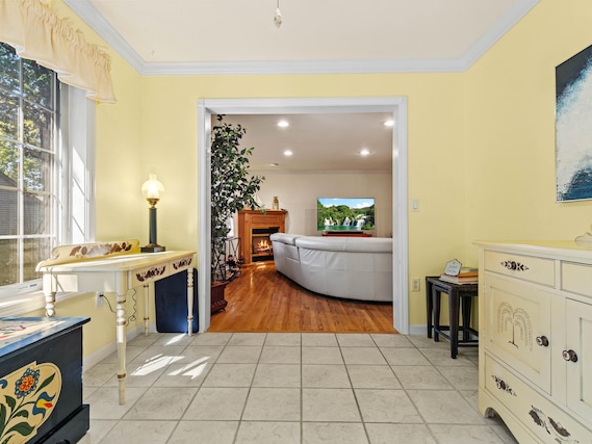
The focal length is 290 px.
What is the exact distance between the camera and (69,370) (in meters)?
1.20

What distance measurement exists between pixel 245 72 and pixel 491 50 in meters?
2.05

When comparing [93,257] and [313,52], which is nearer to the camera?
[93,257]

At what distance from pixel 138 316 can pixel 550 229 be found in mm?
3177

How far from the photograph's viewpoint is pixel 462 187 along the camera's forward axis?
265 cm

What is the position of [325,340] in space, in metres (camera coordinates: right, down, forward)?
(0.25, 1.03, 2.50)

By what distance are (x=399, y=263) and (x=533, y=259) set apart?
152 cm

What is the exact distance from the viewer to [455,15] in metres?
2.04

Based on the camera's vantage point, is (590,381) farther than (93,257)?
No

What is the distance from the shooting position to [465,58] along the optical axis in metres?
2.56

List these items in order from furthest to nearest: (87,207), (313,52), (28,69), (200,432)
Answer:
(313,52), (87,207), (28,69), (200,432)

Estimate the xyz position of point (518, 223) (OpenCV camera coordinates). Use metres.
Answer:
(1.51, 0.01, 1.96)

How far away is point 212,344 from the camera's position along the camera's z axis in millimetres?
2390

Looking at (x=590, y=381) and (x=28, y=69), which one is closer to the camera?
(x=590, y=381)

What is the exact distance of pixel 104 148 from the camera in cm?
218

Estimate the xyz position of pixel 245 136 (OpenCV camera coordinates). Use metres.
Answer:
(-0.84, -1.40, 4.69)

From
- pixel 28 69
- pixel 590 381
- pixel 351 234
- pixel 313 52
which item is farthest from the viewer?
pixel 351 234

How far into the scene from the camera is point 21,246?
1632 mm

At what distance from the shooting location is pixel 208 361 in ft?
6.91

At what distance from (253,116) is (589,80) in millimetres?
3213

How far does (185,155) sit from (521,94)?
267 centimetres

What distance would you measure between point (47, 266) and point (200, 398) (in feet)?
3.80

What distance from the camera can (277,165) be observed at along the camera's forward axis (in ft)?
22.5
